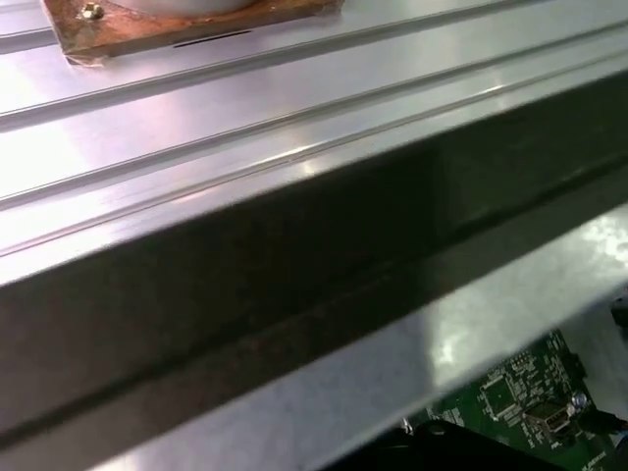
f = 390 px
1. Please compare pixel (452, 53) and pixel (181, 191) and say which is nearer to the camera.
Pixel (181, 191).
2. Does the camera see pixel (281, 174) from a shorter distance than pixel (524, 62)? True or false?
True.
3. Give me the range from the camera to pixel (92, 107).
191 millimetres.
